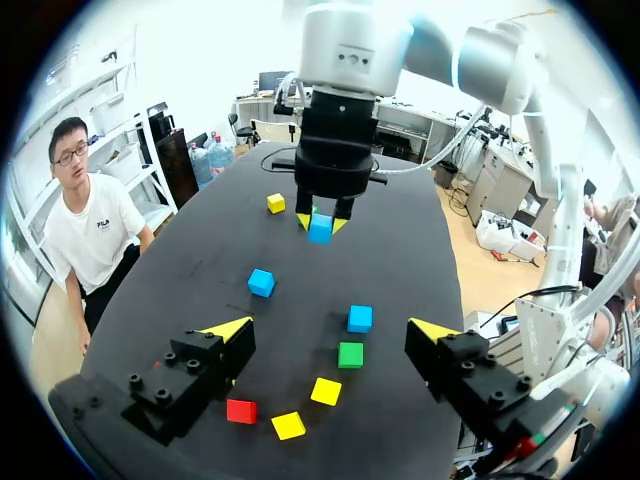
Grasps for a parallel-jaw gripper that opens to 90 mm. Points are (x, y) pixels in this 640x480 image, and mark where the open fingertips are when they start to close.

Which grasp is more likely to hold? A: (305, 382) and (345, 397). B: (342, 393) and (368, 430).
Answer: A

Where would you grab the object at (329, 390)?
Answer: [[305, 386], [344, 397]]

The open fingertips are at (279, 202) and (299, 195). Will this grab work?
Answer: No

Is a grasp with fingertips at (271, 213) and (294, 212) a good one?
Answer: No

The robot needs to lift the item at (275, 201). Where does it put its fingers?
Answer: [[265, 210], [287, 203]]

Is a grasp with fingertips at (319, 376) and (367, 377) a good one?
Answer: No

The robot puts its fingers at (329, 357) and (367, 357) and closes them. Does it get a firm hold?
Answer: Yes

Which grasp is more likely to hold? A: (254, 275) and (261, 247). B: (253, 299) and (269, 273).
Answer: B

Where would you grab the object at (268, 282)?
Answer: [[249, 295], [275, 277]]

